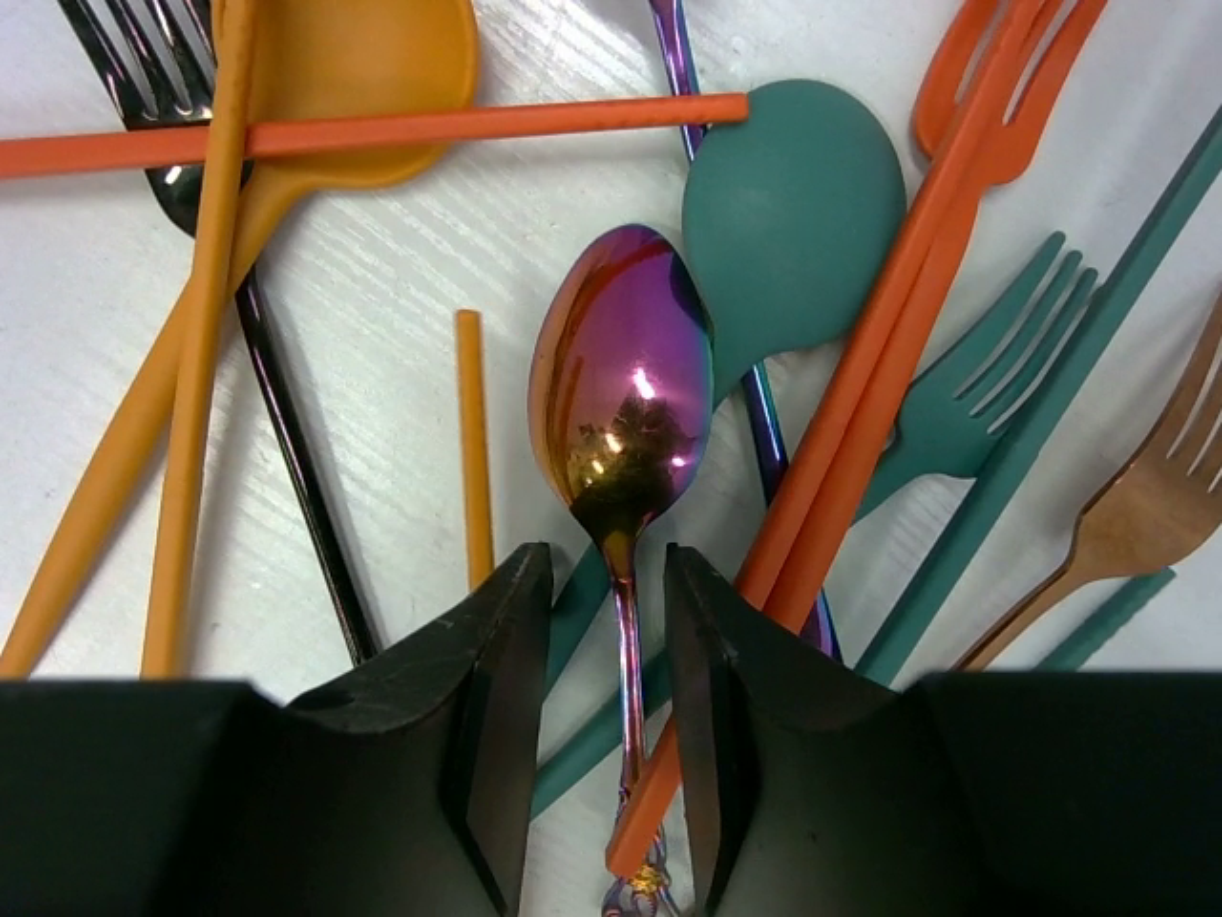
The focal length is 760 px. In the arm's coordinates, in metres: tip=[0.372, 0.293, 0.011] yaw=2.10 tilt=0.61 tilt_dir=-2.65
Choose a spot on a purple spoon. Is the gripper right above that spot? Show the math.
Purple spoon: pixel (621, 384)
Going straight down, the gripper lands at: (604, 560)
Error right in the image: about 0.002 m
Error up in the image: about 0.038 m
Image right, in the arm's axes = (cos(yaw), sin(yaw)) = (cos(2.10), sin(2.10)) = (-0.505, 0.863)
Image up, in the arm's axes = (-sin(yaw), cos(yaw)) = (-0.863, -0.505)
Move = error right * image right + error up * image up = 0.002 * (-0.505, 0.863) + 0.038 * (-0.863, -0.505) = (-0.034, -0.017) m
New position = tip + move = (0.372, 0.293) + (-0.034, -0.017) = (0.338, 0.276) m
Length of the move = sqrt((-0.034)^2 + (-0.017)^2) = 0.038 m
Lined up (within 0.02 m)? 0.038 >= 0.02, so no
